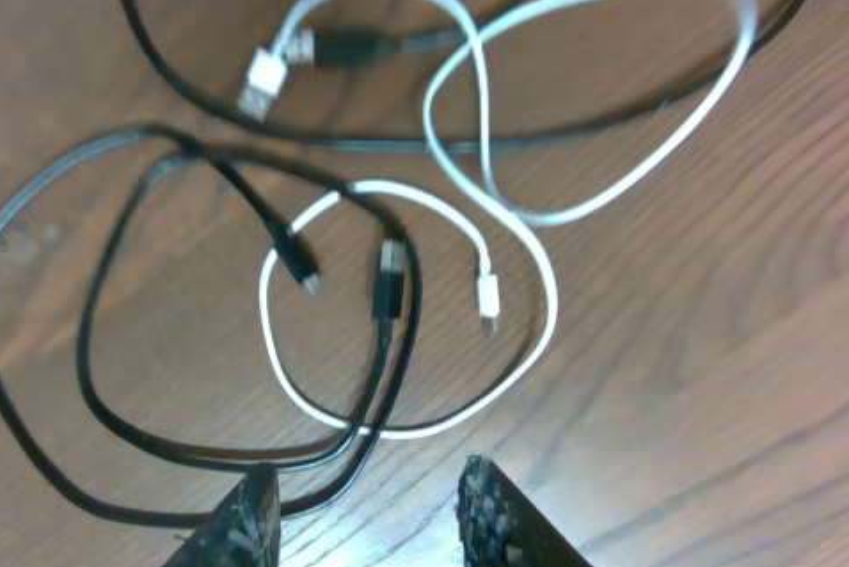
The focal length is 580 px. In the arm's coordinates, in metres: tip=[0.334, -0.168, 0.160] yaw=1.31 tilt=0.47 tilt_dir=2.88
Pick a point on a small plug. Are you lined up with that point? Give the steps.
Small plug: at (269, 66)
Where the gripper would land: (362, 406)
Offset right in the image ≈ -0.041 m
Offset up in the image ≈ 0.149 m
Image right, in the arm's axes = (cos(yaw), sin(yaw)) = (cos(1.31), sin(1.31)) = (0.258, 0.966)
Image up, in the arm's axes = (-sin(yaw), cos(yaw)) = (-0.966, 0.258)
Move = offset right * image right + offset up * image up = -0.041 * (0.258, 0.966) + 0.149 * (-0.966, 0.258) = (-0.155, -0.001) m
Goal = tip + move = (0.334, -0.168) + (-0.155, -0.001) = (0.179, -0.169) m
Distance to move = sqrt((-0.155)^2 + (-0.001)^2) = 0.155 m
Lined up (within 0.02 m)? 0.155 >= 0.02, so no
